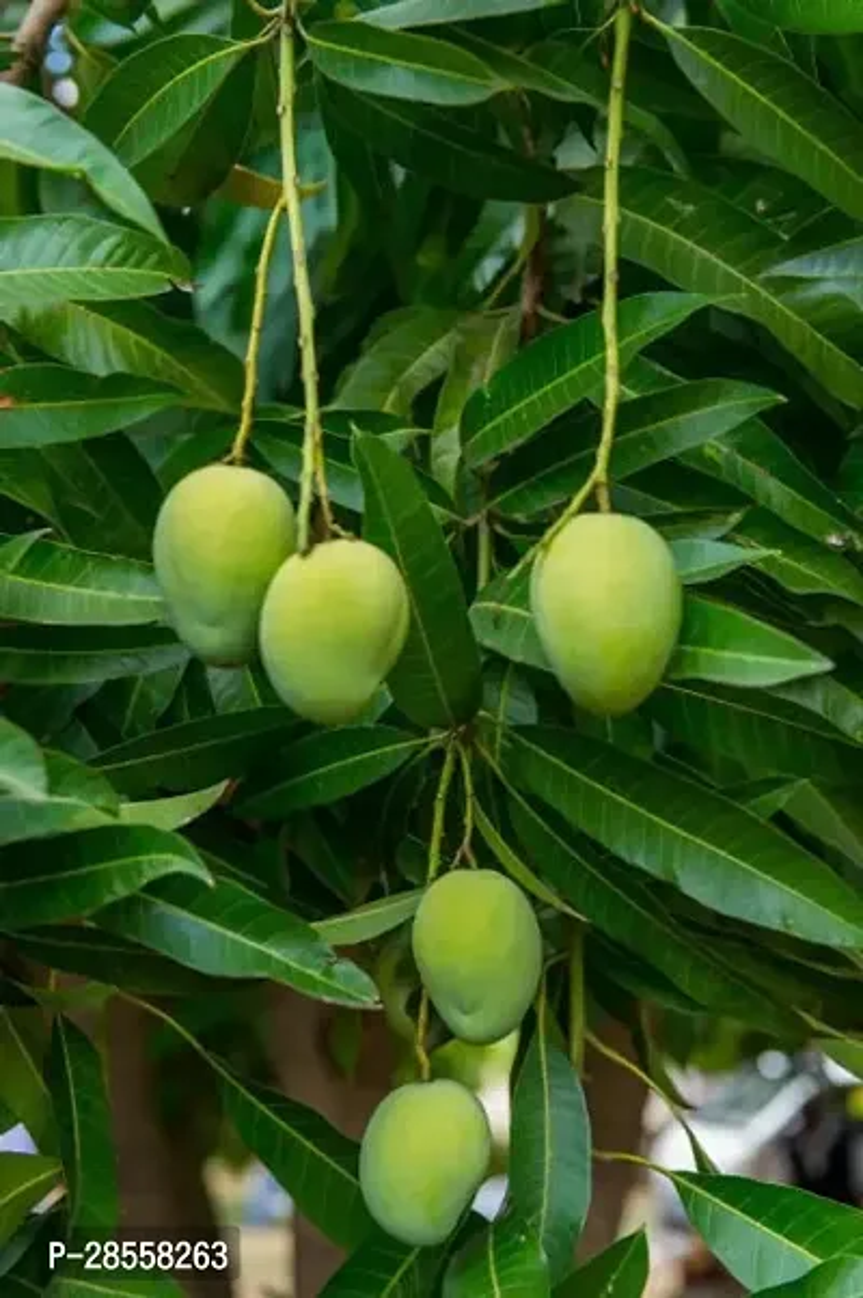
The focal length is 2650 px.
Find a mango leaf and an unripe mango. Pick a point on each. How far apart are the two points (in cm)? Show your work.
Mango leaf: pixel (430, 591), depth ≈ 137.3 cm
Unripe mango: pixel (607, 611), depth ≈ 126.6 cm
Offset across the image ≈ 8.5 cm
Depth offset = 137.3 - 126.6 = 10.7 cm
Distance = √(offset across the image² + depth offset²) = √(8.5² + 10.7²) = 13.7 cm
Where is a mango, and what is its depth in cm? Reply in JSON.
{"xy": [221, 557], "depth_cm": 125.7}
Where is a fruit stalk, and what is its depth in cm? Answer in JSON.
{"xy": [300, 294], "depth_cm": 127.5}
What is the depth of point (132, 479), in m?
1.602
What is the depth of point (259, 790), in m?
1.573
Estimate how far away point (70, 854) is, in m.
1.350
